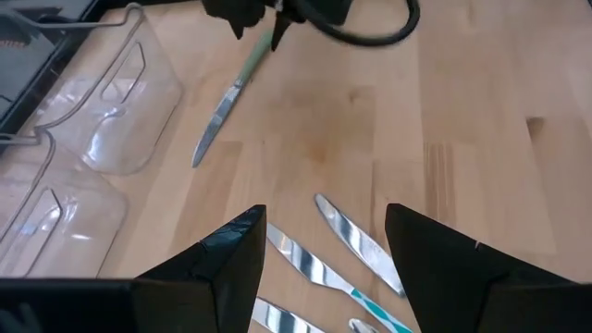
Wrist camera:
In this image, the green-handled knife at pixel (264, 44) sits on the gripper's left.
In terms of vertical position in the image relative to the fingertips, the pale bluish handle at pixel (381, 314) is further down.
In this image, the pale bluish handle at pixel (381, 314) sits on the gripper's right.
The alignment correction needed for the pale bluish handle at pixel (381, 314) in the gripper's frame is 0.052 meters to the right and 0.123 meters down.
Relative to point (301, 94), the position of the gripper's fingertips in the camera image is lower.
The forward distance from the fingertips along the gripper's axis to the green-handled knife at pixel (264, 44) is 0.350 meters.
